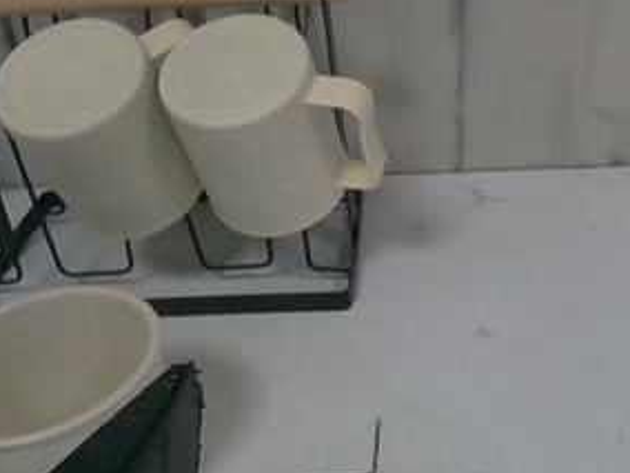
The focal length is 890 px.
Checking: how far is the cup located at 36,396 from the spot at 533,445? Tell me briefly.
I get 229 millimeters.
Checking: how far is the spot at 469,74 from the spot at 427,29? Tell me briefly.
I get 42 millimeters.
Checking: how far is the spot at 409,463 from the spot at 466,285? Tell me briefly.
I get 137 millimeters.
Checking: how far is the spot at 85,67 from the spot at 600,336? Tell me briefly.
I get 301 millimeters.
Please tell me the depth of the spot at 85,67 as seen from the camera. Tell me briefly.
It's about 440 millimeters away.
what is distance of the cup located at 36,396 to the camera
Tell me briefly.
425 millimeters, roughly.
